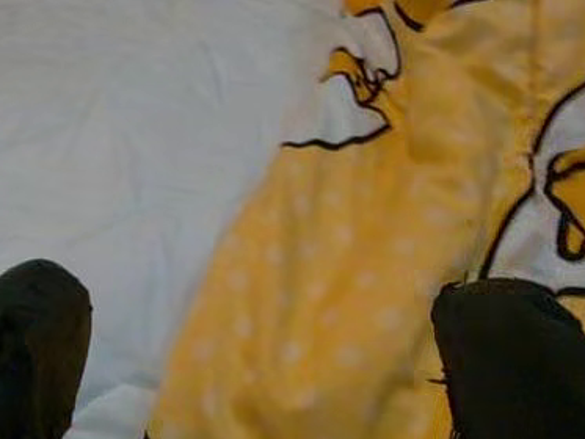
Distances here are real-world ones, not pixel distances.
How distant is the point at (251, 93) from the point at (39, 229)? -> ~22.3 cm.
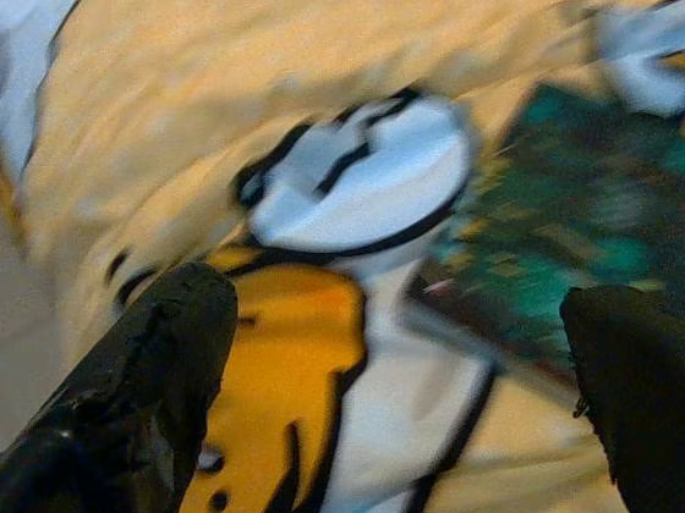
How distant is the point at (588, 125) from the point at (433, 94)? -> ~7.5 cm.
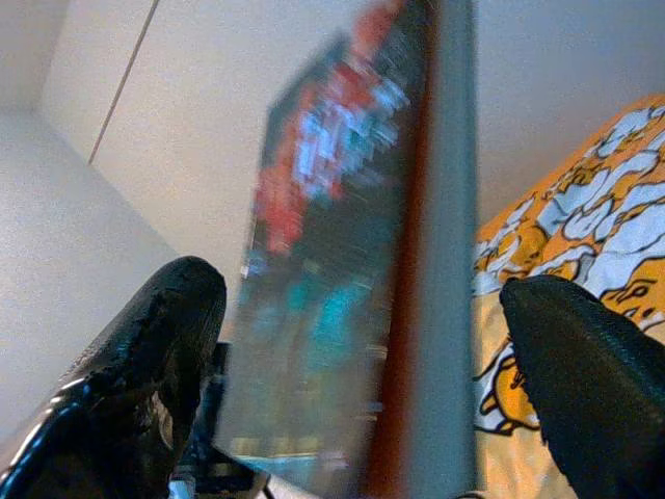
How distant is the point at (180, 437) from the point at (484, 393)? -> ~53.0 cm.
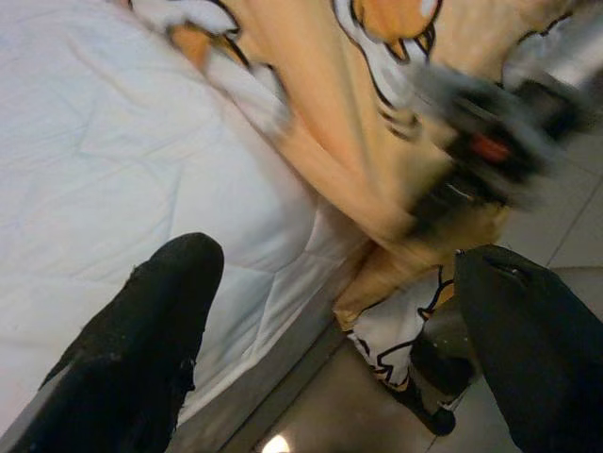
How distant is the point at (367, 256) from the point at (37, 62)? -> ~39.6 cm.
